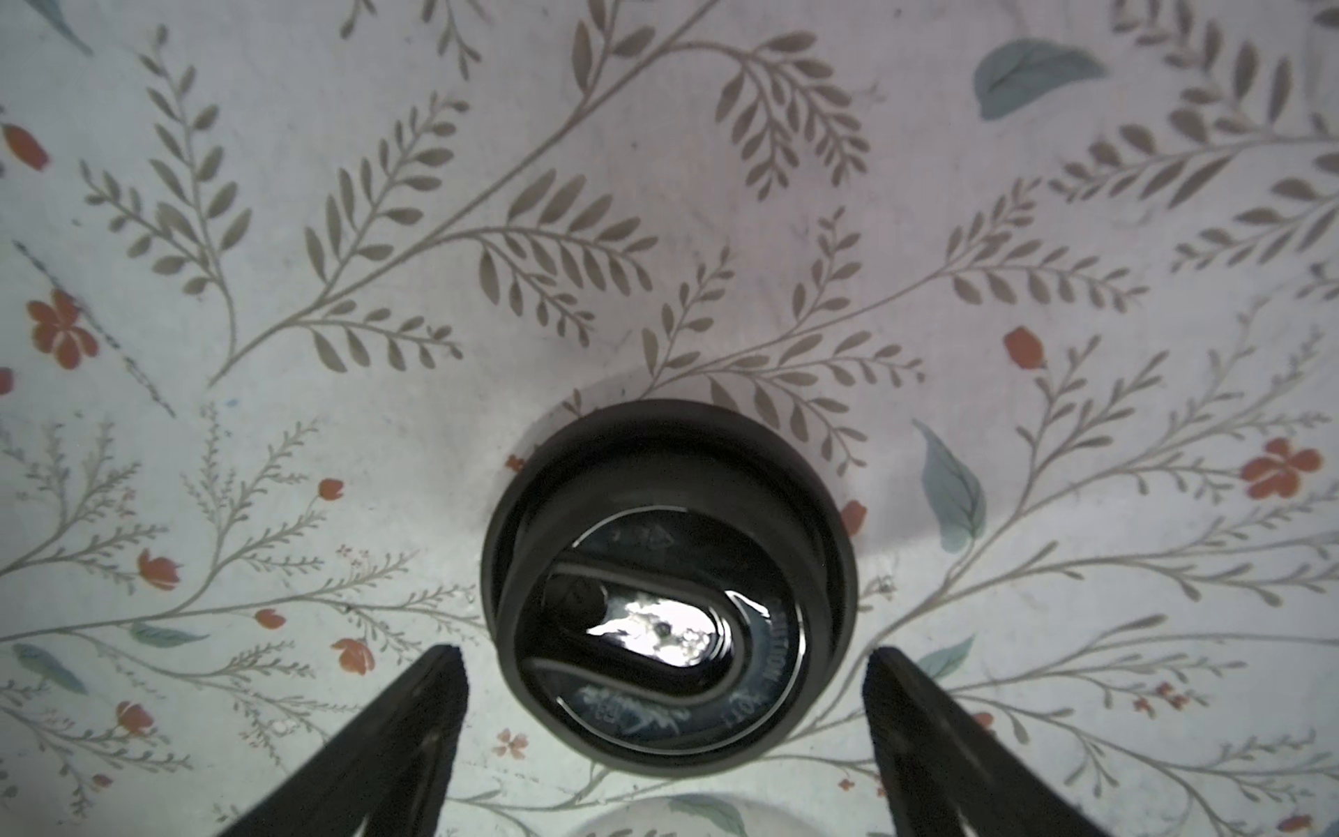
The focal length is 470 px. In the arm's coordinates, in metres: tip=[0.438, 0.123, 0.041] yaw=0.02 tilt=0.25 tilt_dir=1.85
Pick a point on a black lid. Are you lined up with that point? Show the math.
Black lid: at (670, 579)
Going straight down, the gripper lands at: (670, 636)
Gap right in the image: about 0.000 m
Gap up in the image: about 0.015 m
Image right, in the arm's axes = (cos(yaw), sin(yaw)) = (cos(0.02), sin(0.02)) = (1.000, 0.020)
Image up, in the arm's axes = (-sin(yaw), cos(yaw)) = (-0.020, 1.000)
Move = gap right * image right + gap up * image up = 0.000 * (1.000, 0.020) + 0.015 * (-0.020, 1.000) = (0.000, 0.015) m
Target = tip + move = (0.438, 0.123) + (0.000, 0.015) = (0.438, 0.138) m
Distance to move = sqrt(0.000^2 + 0.015^2) = 0.015 m
Lined up (within 0.02 m)? 0.015 < 0.02, so yes
